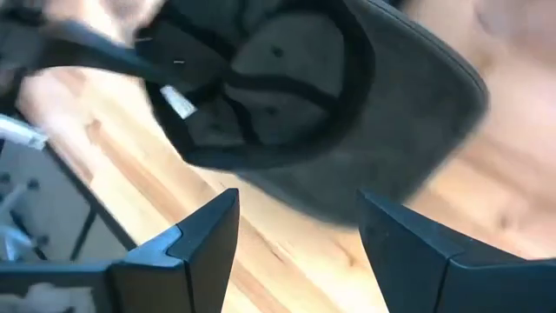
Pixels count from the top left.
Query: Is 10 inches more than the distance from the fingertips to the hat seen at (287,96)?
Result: yep
